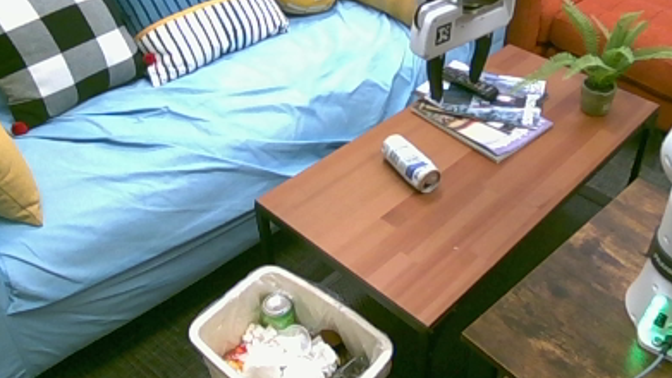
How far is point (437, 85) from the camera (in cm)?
107.3
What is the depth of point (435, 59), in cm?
103.2
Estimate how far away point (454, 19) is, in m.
1.009
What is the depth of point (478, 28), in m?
1.055
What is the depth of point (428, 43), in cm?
99.0
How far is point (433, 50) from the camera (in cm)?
100.6
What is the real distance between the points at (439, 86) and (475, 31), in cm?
10.2
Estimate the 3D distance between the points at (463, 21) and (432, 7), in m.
0.068
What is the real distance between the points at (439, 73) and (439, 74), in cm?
0.3
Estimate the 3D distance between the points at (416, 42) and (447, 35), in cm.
5.0
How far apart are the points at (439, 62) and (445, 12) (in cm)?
8.8
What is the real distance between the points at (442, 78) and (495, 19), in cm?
12.6
